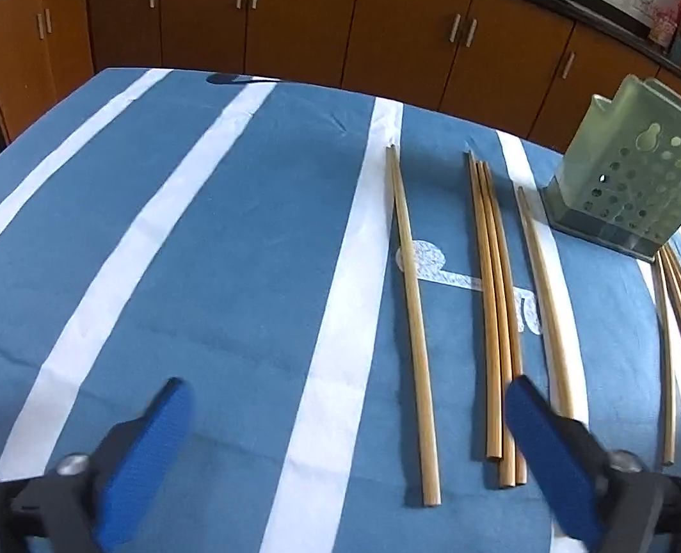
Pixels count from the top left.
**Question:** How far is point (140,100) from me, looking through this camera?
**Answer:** approx. 315 millimetres

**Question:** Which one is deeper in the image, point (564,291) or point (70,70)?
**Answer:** point (70,70)

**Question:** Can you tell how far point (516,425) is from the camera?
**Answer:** approx. 97 millimetres

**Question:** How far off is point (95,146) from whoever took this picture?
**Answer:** approx. 262 millimetres

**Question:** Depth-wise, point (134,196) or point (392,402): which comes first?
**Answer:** point (392,402)

